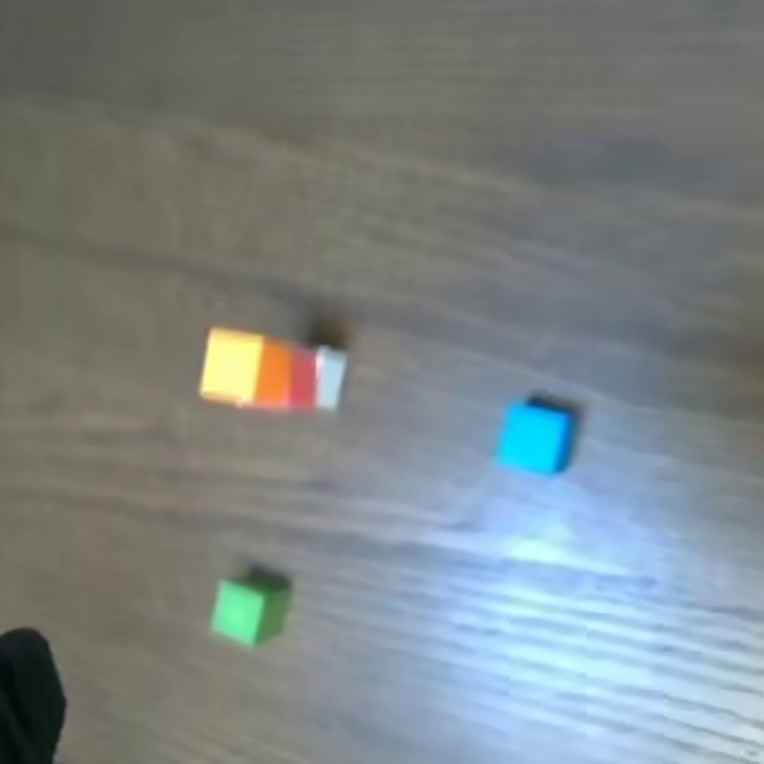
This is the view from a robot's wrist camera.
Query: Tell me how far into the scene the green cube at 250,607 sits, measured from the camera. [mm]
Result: 380
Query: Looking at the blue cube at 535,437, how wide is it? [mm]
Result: 28
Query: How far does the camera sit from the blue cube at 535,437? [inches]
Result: 13.1
